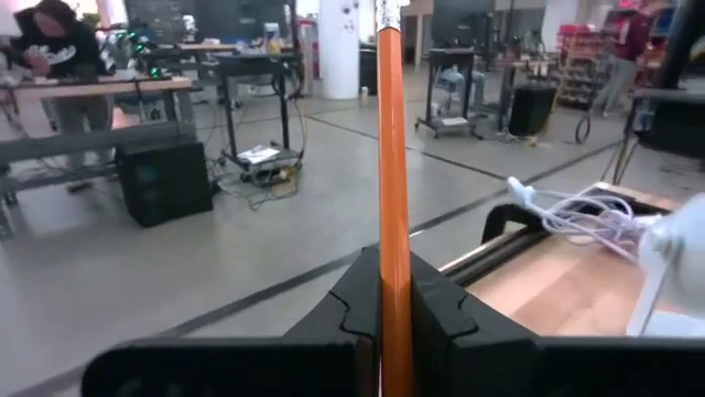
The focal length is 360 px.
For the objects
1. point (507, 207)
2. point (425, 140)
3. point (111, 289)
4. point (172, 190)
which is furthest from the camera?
point (425, 140)

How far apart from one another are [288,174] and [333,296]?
8.437 ft

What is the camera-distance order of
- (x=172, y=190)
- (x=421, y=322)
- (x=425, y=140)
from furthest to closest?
1. (x=425, y=140)
2. (x=172, y=190)
3. (x=421, y=322)

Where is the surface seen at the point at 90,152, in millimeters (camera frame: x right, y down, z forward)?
(-1708, -316, 2279)

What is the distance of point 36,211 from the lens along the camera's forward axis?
2.33 m

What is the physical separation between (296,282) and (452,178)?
1.48 meters

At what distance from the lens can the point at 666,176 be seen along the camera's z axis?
2515 millimetres

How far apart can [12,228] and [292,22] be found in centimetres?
214.8

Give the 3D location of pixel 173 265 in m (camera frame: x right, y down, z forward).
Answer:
(-0.906, 0.316, 1.767)

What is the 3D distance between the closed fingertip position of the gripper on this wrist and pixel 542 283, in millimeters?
336

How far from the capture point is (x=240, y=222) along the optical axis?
212.3cm

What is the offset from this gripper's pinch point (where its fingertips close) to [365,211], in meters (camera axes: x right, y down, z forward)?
(0.049, 0.038, 2.068)

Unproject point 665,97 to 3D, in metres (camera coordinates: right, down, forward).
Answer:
(0.614, -0.206, 0.698)

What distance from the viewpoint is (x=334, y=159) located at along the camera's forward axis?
116.91 inches

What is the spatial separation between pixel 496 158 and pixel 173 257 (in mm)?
2480

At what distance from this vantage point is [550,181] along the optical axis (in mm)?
2510

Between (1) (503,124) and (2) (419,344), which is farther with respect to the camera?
(1) (503,124)

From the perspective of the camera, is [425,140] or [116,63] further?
[425,140]

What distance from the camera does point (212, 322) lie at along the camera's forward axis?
1.41 meters

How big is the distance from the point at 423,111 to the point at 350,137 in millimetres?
1012

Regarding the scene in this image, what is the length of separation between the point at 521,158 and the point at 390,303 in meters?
3.21

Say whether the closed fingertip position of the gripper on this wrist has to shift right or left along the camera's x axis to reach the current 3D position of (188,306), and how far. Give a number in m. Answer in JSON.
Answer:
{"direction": "left", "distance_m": 0.715}

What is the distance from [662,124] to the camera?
0.74m

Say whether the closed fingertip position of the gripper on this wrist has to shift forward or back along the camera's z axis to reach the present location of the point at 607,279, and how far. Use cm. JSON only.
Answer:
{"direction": "forward", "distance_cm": 27.3}

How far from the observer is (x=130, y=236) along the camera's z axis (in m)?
2.02

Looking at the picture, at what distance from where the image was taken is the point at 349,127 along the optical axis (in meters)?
3.81

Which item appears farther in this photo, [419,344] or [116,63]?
[116,63]
